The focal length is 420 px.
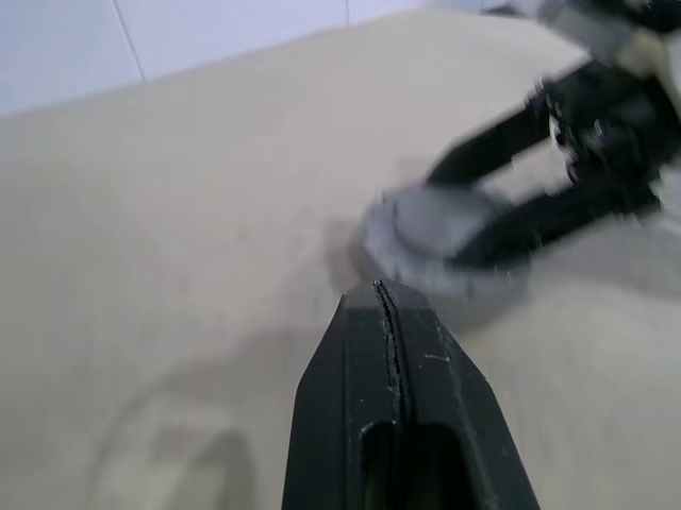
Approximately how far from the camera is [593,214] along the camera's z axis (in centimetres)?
15.9

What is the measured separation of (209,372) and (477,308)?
0.12m

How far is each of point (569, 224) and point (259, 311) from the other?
0.15 meters

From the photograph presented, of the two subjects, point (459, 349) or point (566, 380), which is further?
point (566, 380)

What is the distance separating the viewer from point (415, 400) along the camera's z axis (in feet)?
0.20

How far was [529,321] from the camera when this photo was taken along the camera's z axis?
188 mm

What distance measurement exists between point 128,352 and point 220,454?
0.08m

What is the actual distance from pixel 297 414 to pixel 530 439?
0.12 m

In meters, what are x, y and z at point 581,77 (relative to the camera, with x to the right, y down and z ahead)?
(0.099, -0.074, 0.168)

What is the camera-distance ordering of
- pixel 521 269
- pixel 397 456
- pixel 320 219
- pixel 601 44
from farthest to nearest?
pixel 320 219 > pixel 521 269 > pixel 601 44 > pixel 397 456

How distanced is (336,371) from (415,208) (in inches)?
6.39

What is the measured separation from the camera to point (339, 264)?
23.1 centimetres

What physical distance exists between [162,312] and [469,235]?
0.526 feet

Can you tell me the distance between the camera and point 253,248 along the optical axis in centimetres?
25.0

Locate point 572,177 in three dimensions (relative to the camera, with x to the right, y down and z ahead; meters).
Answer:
(0.100, -0.034, 0.176)

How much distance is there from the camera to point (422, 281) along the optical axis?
0.618ft

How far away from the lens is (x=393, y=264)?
0.653ft

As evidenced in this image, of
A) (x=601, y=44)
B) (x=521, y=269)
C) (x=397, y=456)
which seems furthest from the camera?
(x=521, y=269)

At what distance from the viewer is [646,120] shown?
0.494 feet

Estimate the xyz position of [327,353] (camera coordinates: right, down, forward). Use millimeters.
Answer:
(-2, 16, 69)

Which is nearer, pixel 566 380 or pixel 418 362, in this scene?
pixel 418 362

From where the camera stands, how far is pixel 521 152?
0.22 metres

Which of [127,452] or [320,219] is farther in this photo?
[320,219]
